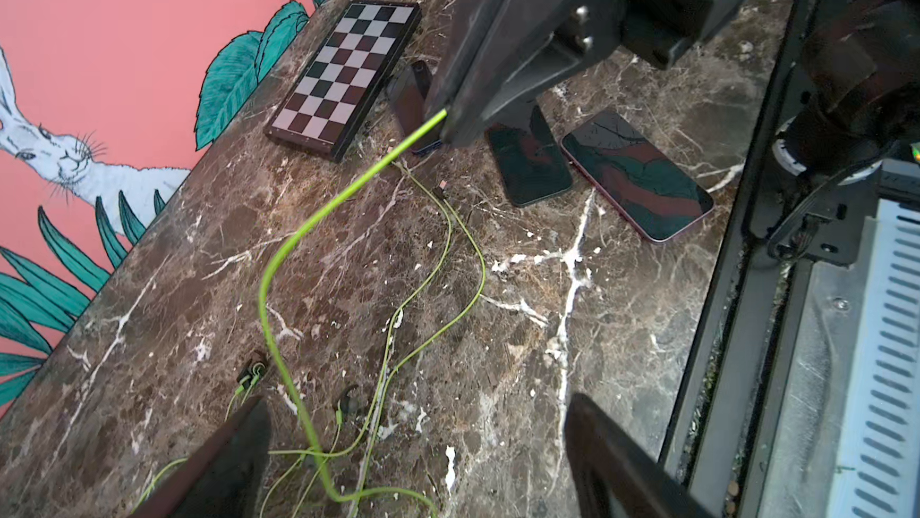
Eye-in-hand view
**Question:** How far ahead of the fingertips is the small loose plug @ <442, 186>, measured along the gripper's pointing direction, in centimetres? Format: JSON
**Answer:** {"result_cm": 34.0}

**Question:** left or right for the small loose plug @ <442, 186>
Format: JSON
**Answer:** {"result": "right"}

